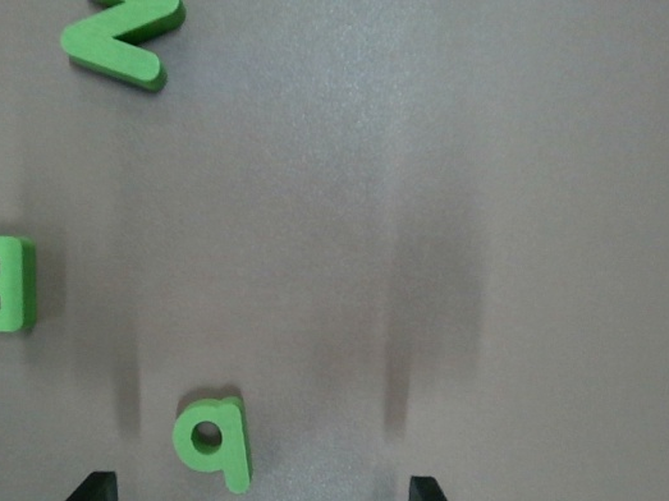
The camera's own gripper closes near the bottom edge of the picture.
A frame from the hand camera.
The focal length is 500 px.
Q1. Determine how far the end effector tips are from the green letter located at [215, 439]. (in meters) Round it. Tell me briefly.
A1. It's 0.03 m.

